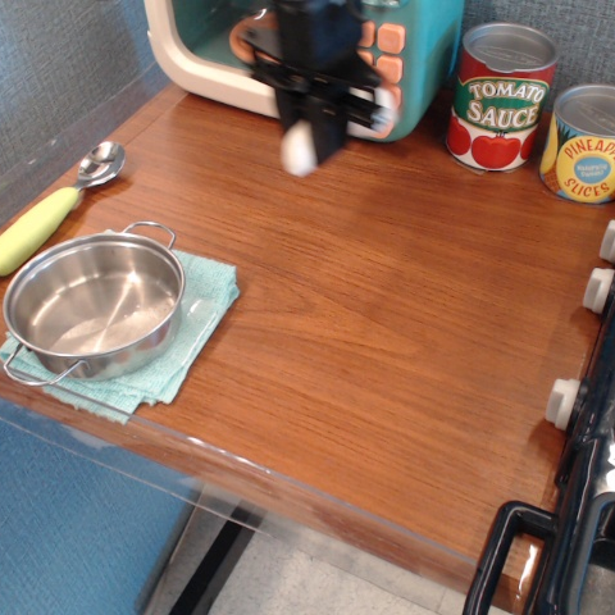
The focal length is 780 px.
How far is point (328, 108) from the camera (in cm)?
43.7
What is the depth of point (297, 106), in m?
0.47
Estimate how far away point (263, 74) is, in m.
0.47
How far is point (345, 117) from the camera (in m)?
0.44
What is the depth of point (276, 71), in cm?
46.7
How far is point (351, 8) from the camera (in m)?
0.43
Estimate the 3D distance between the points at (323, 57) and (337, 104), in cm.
2.7
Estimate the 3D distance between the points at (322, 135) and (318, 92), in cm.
2.4
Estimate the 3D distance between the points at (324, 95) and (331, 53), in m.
0.02
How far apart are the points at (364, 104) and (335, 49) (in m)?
0.03
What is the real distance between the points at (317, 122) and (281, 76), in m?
0.04
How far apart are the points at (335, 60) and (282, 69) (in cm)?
3.6
